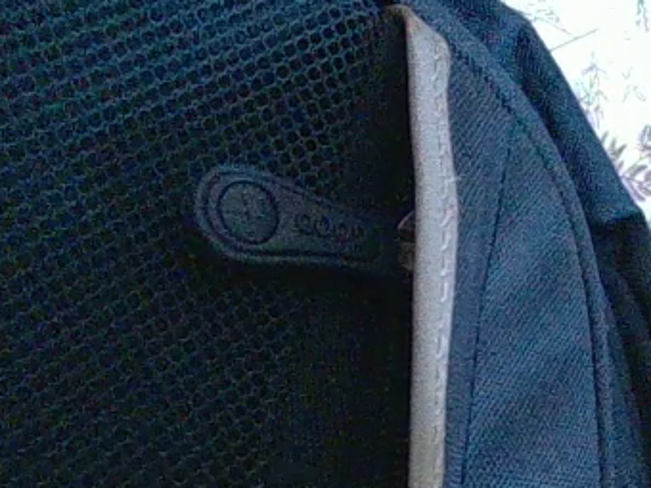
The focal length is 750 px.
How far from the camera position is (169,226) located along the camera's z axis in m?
0.086

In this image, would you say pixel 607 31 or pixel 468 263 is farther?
pixel 607 31

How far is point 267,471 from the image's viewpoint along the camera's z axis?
0.283 ft

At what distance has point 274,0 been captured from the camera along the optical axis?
0.317ft

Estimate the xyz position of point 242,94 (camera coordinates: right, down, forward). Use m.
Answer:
(-0.010, -0.018, 0.094)

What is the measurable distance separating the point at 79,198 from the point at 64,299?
0.42 inches

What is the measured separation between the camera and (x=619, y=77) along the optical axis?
0.278 meters

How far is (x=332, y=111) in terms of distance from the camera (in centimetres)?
9.9

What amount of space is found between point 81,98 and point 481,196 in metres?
0.055

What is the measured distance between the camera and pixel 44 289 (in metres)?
0.079

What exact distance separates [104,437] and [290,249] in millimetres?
29

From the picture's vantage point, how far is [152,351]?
0.274 ft

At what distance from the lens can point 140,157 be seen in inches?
3.37

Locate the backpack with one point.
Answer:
[531, 427]

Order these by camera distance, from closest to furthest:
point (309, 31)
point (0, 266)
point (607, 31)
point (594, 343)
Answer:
point (0, 266) → point (309, 31) → point (594, 343) → point (607, 31)

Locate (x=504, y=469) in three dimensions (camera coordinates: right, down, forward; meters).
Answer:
(0.026, 0.033, 0.103)

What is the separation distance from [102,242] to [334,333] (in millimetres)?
29

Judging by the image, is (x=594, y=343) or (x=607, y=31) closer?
(x=594, y=343)
